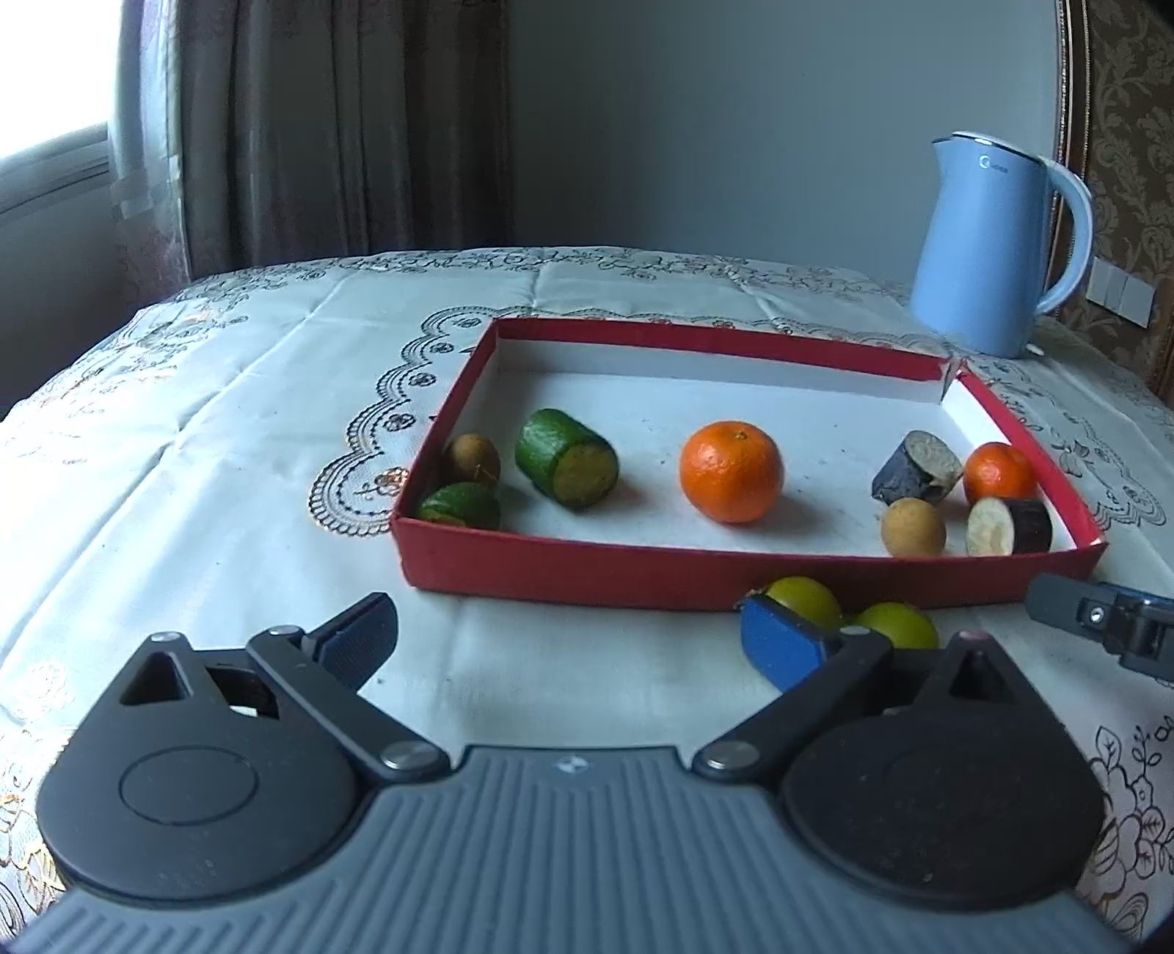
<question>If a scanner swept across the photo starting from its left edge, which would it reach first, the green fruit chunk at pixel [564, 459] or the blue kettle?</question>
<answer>the green fruit chunk</answer>
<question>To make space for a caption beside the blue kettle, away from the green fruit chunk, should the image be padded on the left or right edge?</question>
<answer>right</answer>
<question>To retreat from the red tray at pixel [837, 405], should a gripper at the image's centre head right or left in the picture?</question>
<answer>left</answer>
